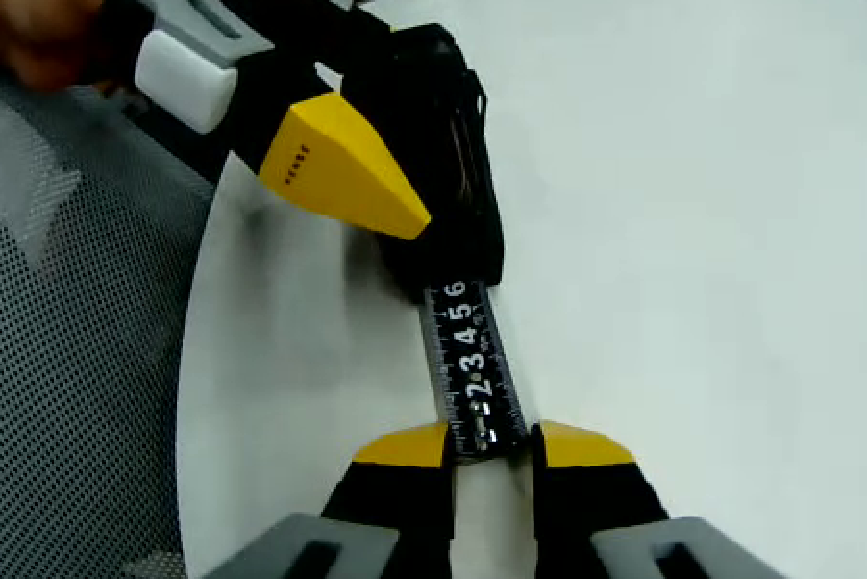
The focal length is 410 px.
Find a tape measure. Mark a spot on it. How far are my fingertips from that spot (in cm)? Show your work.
Where the fingertips would meet: pixel (506, 419), depth: about 12.5 cm
Tape measure: pixel (466, 358), depth: about 12.6 cm
Ahead = object depth - fingertip depth = 12.6 - 12.5 = 0.1 cm
Right of the fingertips: about -1.3 cm
Down from the fingertips: about -2.2 cm
Distance = sqrt(ahead^2 + right^2 + down^2) = sqrt(0.1^2 + (-1.3)^2 + (-2.2)^2) = 2.6 cm
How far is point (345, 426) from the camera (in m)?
0.131
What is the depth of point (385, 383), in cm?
14.0
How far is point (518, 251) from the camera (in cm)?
17.2
